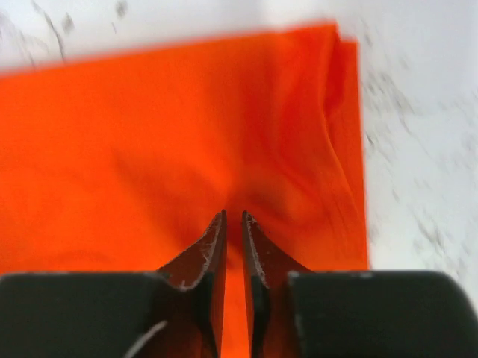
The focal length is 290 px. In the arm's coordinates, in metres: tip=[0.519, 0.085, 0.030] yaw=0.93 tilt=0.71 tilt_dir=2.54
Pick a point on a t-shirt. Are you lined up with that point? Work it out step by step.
T-shirt: at (149, 149)
Spot straight below the gripper: (234, 217)
Gap right in the image ≈ -0.043 m
Gap up in the image ≈ 0.036 m
Image right, in the arm's axes = (cos(yaw), sin(yaw)) = (cos(0.93), sin(0.93)) = (0.598, 0.802)
Image up, in the arm's axes = (-sin(yaw), cos(yaw)) = (-0.802, 0.598)
Move = gap right * image right + gap up * image up = -0.043 * (0.598, 0.802) + 0.036 * (-0.802, 0.598) = (-0.055, -0.013) m
Goal = tip + move = (0.519, 0.085) + (-0.055, -0.013) = (0.464, 0.072) m
Distance to move = sqrt((-0.055)^2 + (-0.013)^2) = 0.057 m
Lined up (within 0.02 m)? 0.057 >= 0.02, so no
